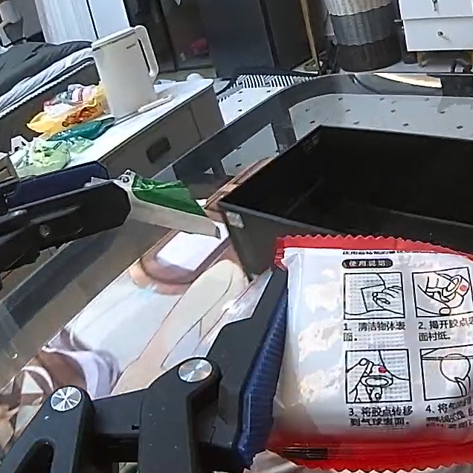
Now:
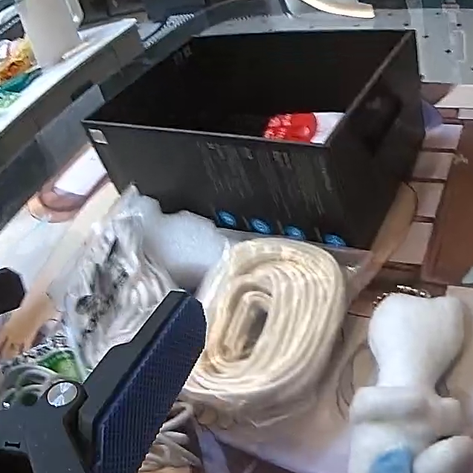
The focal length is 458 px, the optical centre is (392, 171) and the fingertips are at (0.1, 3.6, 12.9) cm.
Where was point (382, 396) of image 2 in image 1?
out of view
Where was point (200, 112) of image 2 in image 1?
[330, 205]
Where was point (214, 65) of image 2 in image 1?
[340, 158]
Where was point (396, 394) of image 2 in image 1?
out of view
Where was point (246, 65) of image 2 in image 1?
[376, 164]
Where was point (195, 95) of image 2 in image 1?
[318, 185]
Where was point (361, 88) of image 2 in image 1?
out of view
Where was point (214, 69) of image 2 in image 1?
[341, 162]
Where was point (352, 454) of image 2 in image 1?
out of view
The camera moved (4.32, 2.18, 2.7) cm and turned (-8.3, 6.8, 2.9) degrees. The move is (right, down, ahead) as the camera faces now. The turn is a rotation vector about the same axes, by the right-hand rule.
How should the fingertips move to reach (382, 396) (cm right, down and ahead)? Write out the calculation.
In image 1: out of view, so can't triangulate
Estimated depth ~ 13.3 cm
Right of the camera ~ -0.3 cm
Down from the camera ~ 7.2 cm
From the fingertips = (right, down, depth) - fingertips = (-0.3, 7.2, 13.3) - (0.1, 3.6, 12.9) = (-0.4, 3.6, 0.4) cm
Would closing now pinch that exact spot? no
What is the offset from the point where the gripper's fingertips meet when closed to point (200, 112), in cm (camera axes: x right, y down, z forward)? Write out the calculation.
In image 1: (330, 205)
Lens distortion: too large to triangulate
Estimated depth ~ 32.4 cm
Right of the camera ~ -14.6 cm
Down from the camera ~ -4.5 cm
From the fingertips = (right, down, depth) - fingertips = (-14.6, -4.5, 32.4) - (0.1, 3.6, 12.9) = (-14.7, -8.1, 19.5) cm
Would closing now pinch that exact spot? no
